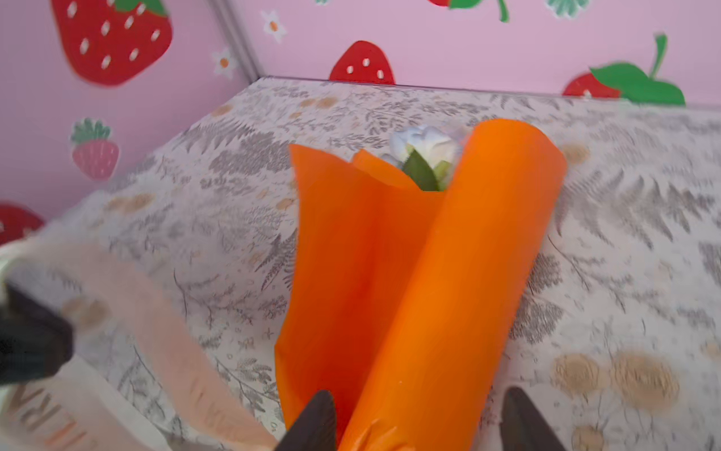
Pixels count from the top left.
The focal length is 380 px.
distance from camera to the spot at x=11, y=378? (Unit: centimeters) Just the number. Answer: 13.6
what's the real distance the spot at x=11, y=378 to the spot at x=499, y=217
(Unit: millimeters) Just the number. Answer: 240
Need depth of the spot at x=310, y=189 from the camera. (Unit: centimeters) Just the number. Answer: 25.7
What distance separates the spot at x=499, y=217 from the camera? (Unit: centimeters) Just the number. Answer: 25.8
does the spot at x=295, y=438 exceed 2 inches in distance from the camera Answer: Yes
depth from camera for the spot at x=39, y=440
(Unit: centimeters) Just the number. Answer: 15.5
